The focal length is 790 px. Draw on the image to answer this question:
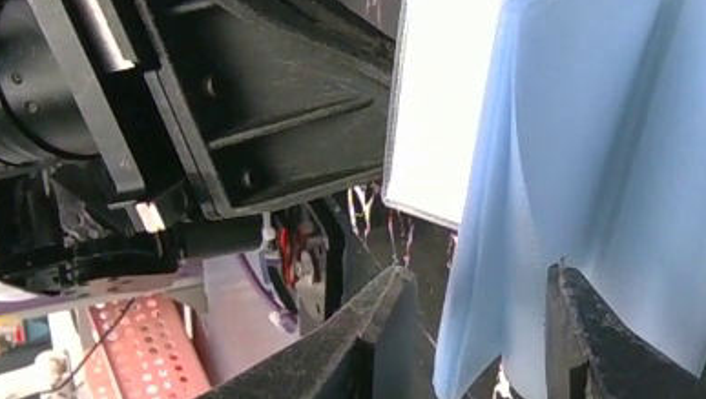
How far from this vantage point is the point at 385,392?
12.1cm

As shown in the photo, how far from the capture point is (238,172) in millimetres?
246

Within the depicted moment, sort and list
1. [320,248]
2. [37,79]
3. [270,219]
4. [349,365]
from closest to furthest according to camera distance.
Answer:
[349,365] < [37,79] < [320,248] < [270,219]

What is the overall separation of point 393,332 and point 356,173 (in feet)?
0.377

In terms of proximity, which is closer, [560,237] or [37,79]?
[560,237]

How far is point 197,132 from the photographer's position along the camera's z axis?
236 mm

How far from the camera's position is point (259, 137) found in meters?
0.247

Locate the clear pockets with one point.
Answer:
(637, 146)

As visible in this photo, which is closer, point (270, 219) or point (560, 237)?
point (560, 237)

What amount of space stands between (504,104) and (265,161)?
12.4 cm

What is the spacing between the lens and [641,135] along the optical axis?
0.149 metres

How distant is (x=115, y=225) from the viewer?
434 mm

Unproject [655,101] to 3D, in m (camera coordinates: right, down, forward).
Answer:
(0.059, -0.019, 0.146)

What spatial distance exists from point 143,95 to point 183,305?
0.689 metres

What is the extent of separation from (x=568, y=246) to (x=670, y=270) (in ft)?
0.067

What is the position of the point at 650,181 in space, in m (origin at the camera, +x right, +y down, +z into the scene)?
(0.057, -0.003, 0.146)

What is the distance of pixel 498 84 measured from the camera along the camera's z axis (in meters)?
0.136

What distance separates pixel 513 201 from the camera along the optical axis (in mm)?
145
